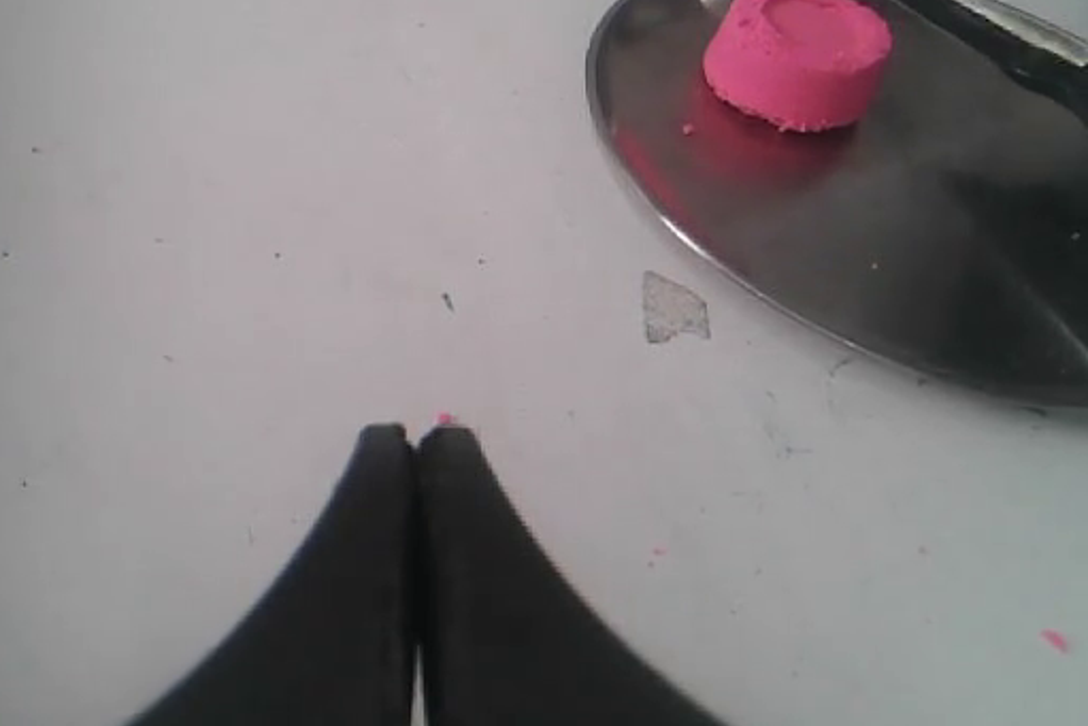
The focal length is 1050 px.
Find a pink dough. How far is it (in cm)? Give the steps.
Position in the image: (797, 52)
Edge pixels: (724, 18), (873, 92)
Size in pixels = sqrt((873 - 724)^2 + (92 - 18)^2) = 166 px
True size: about 6.3 cm
Distance = focal length * true size / size in pixels = 1050 * 6.3 / 166 = 39.8 cm
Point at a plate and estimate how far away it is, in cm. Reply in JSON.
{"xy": [920, 233], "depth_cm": 37.6}
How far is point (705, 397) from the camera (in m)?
0.31
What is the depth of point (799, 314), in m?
0.32
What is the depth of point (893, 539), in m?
0.28
